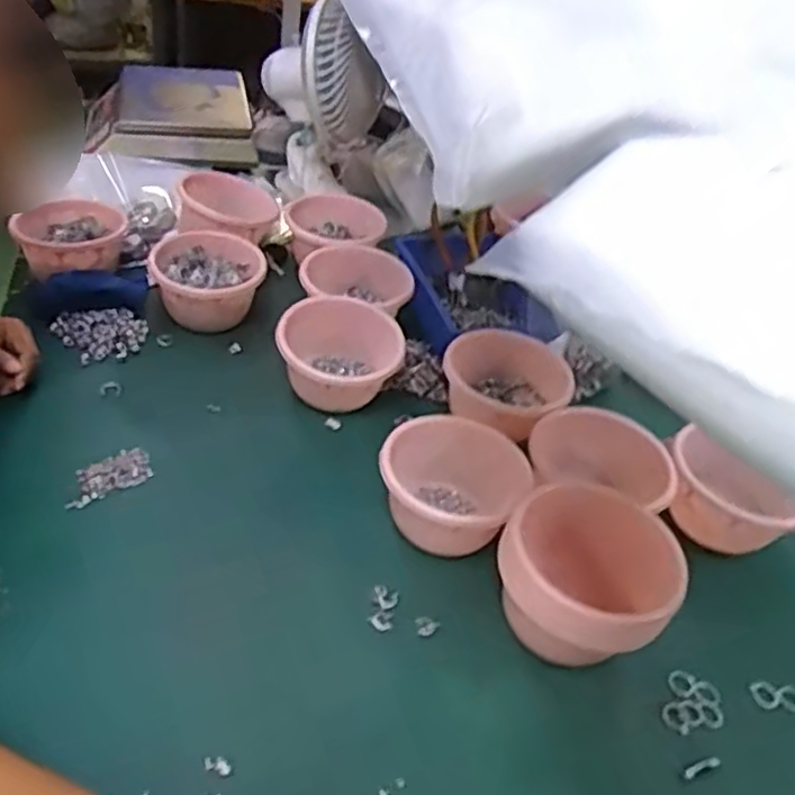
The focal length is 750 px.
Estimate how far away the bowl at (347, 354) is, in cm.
92.5
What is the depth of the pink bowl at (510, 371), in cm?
91.5
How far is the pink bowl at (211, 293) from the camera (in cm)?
101.0
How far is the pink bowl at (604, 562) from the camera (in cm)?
69.2
